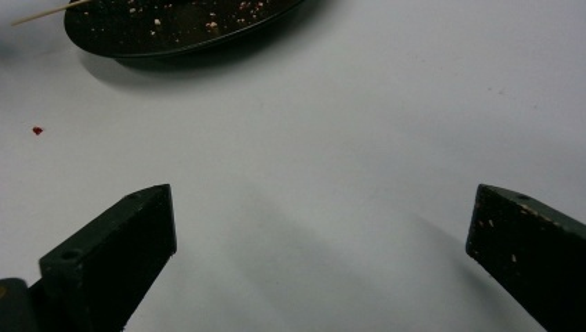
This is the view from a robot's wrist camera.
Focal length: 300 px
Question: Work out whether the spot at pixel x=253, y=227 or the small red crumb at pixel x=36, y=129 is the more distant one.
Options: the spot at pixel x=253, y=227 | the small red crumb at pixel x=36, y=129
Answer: the small red crumb at pixel x=36, y=129

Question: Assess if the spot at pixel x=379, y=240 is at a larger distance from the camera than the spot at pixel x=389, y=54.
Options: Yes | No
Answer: No

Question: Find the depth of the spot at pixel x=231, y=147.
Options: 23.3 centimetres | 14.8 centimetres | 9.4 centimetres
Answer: 14.8 centimetres

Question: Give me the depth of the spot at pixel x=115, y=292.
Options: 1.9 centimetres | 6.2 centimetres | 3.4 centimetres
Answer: 6.2 centimetres

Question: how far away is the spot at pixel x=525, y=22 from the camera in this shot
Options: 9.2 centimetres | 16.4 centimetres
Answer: 16.4 centimetres

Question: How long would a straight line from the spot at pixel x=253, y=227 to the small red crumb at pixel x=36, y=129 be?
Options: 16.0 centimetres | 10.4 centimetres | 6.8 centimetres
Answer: 16.0 centimetres

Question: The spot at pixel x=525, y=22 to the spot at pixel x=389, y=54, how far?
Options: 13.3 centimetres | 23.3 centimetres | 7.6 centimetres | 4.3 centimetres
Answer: 7.6 centimetres

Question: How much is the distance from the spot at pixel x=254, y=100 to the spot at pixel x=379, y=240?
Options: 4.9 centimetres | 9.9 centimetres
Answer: 9.9 centimetres

